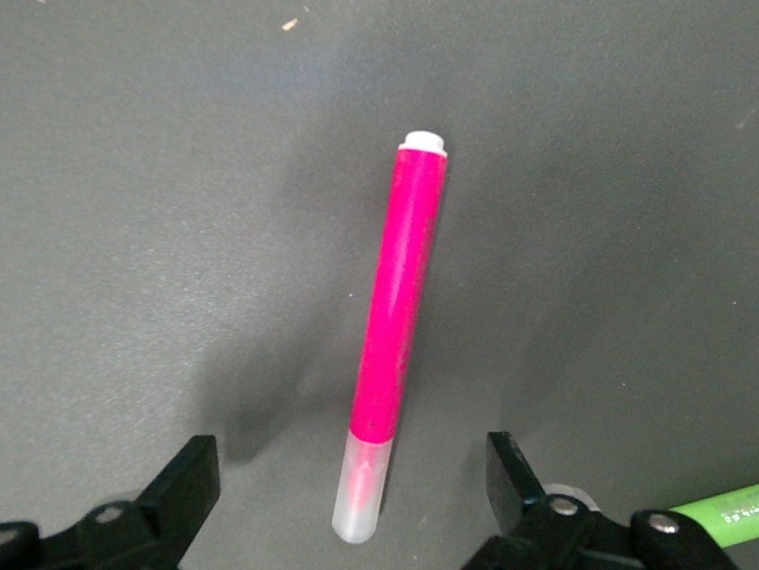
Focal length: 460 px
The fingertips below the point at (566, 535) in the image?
No.
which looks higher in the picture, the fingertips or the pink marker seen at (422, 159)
The pink marker seen at (422, 159).
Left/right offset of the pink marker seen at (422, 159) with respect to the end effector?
Right: 2.2 centimetres.
